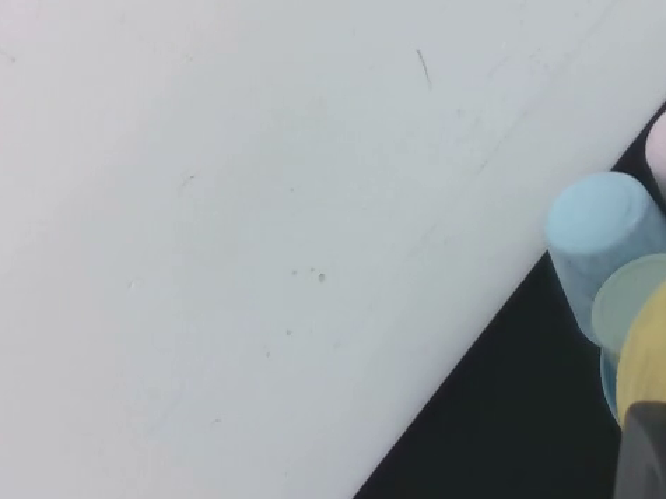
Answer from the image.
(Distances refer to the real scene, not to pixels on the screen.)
dist the point at (605, 449) to the point at (163, 232) ... 0.296 m
nearest to cam (the point at (41, 122)|the point at (333, 106)) ... the point at (41, 122)
farther from viewpoint the point at (605, 449) vs the point at (405, 445) ... the point at (405, 445)
farther one between the point at (163, 232) and the point at (388, 203) ... the point at (388, 203)
distance camera to the point at (74, 14) ... 0.433 m
